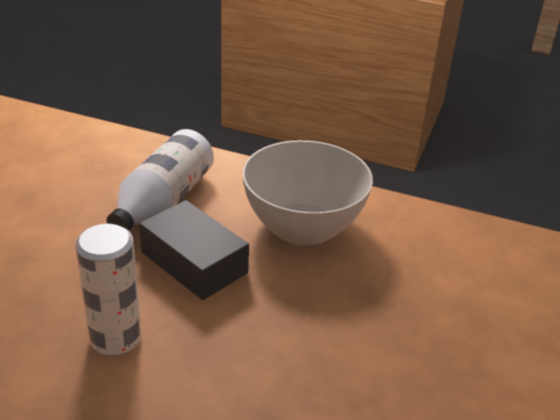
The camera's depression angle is 36°.
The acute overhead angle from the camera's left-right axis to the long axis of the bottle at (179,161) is 67°.
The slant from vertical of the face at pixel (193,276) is 0°.
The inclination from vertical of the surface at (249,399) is 90°.
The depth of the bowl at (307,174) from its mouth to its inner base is 0.075 metres.
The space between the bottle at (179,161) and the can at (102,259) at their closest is 0.118 metres.
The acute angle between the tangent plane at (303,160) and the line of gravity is 19°.
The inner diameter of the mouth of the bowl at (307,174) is 0.153 metres.
